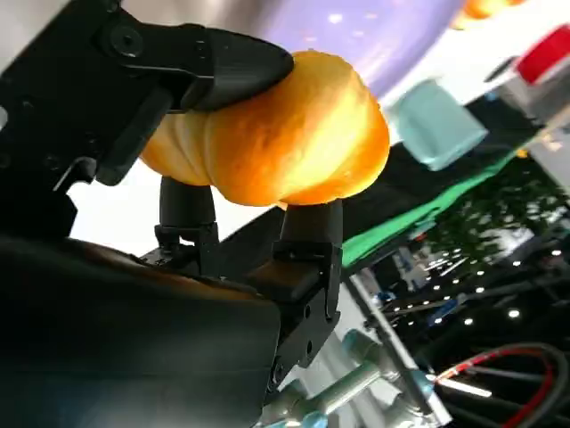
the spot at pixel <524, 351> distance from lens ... 397.1 cm.
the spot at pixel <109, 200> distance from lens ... 27.3 cm.
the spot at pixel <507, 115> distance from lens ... 96.7 cm.
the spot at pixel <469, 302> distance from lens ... 445.9 cm.
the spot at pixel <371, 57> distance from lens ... 30.0 cm.
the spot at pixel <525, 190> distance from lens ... 339.0 cm.
